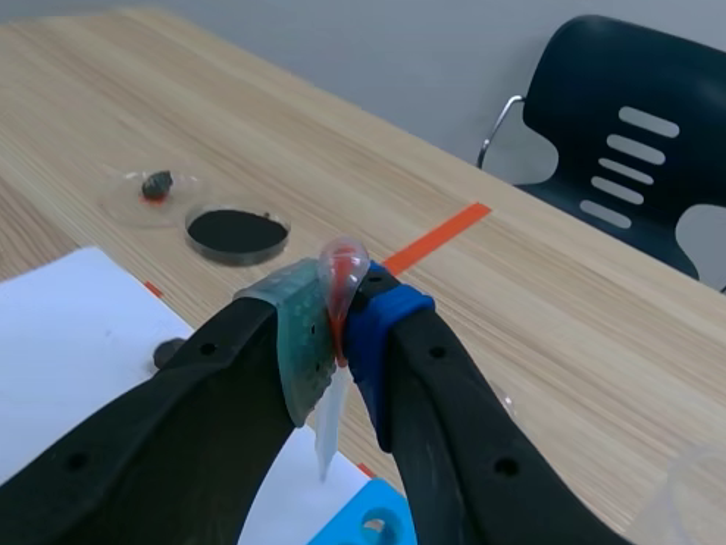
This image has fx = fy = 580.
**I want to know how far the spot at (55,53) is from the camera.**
Somewhere near 73.2 cm.

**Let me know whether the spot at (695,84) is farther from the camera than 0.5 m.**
yes

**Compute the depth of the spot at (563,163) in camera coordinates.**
That's 116.5 cm.

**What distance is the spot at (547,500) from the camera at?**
I'd estimate 6.0 cm.

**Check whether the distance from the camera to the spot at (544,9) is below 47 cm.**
no

